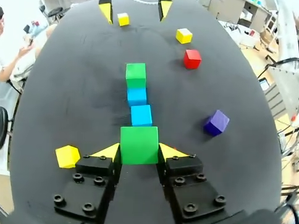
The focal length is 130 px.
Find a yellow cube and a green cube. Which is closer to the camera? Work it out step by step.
Yellow cube: at (67, 156), depth ≈ 16.6 cm
Green cube: at (138, 143), depth ≈ 9.9 cm
Compare the depths: 9.9 < 16.6
Closer: green cube
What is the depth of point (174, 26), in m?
0.360
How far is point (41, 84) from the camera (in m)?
0.275
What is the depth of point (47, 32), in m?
0.836
